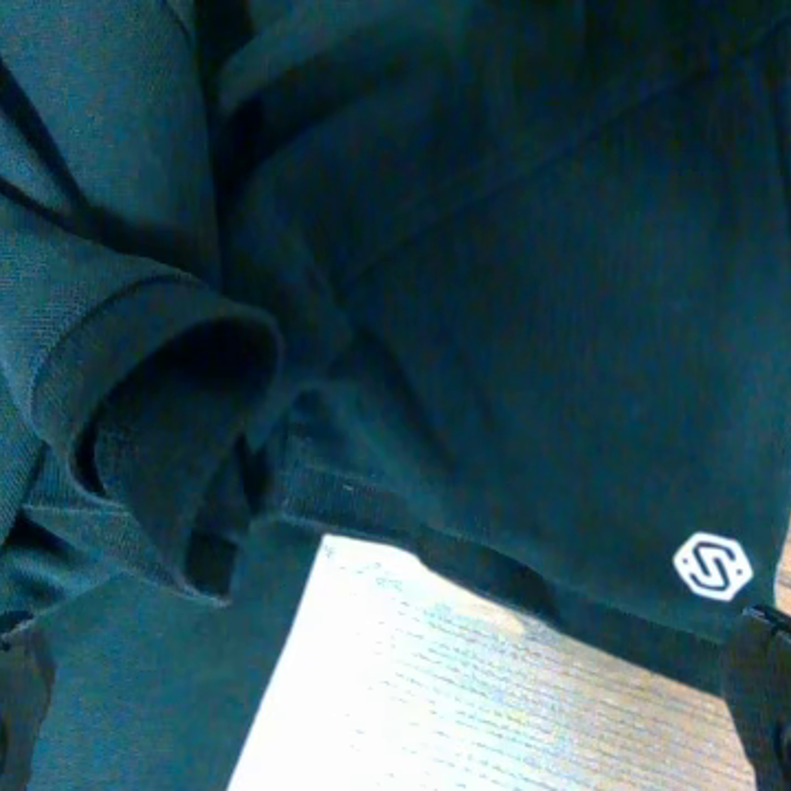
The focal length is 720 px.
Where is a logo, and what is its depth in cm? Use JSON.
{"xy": [708, 561], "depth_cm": 18.9}
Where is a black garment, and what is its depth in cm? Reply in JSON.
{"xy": [343, 266], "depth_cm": 17.6}
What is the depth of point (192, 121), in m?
0.146
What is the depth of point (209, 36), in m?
0.159
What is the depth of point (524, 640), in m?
0.201
